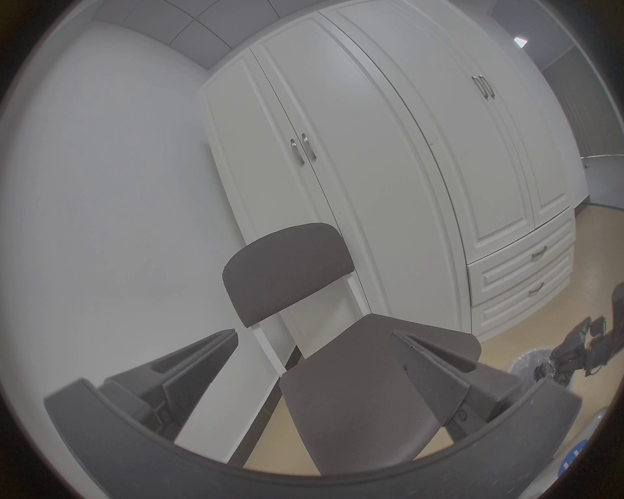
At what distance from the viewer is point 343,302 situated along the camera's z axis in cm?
63.9

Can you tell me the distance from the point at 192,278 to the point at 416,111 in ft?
3.526

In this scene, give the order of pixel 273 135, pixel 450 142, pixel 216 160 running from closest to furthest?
pixel 450 142, pixel 273 135, pixel 216 160

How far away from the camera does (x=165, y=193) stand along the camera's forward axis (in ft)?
1.979

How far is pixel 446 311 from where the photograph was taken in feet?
1.738

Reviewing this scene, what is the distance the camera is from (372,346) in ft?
1.247

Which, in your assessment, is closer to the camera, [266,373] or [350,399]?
[350,399]

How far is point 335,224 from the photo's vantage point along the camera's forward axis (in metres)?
0.586

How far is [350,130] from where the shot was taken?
494 mm

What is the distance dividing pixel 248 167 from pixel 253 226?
9.93 inches

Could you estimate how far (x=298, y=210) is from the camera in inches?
24.14

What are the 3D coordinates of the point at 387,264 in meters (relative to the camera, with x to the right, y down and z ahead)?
(0.269, 0.050, 0.565)

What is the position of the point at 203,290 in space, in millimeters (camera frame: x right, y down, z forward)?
(-476, 178, 657)

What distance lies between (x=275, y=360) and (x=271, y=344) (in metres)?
0.538

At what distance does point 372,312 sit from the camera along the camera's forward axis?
617mm

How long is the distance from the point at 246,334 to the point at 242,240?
1.817ft

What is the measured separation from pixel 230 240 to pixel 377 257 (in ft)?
2.586

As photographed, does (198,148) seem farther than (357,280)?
Yes

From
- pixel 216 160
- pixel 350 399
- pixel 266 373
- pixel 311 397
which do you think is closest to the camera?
pixel 350 399

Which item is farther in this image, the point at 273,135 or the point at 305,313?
the point at 305,313

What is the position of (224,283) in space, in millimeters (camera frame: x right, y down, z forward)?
(-225, 86, 405)

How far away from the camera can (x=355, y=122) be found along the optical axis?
0.482m

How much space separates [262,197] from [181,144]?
724 mm
